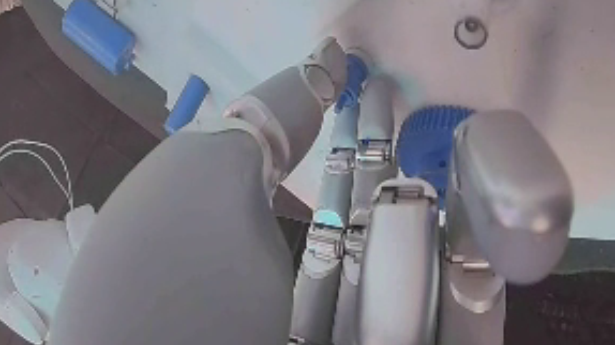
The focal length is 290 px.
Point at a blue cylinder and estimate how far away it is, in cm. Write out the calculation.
Pixel: (84, 22)
Opposite edges: (86, 50), (113, 19)
Apparent span = √((113 - 86)² + (50 - 19)²) = 41 px
Actual span ≈ 3.0 cm
Distance = focal length × actual span / apparent span = 290 × 3.0 / 41 = 21.2 cm
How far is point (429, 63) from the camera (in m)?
0.099
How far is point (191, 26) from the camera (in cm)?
16.2
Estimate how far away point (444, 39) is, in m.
0.087
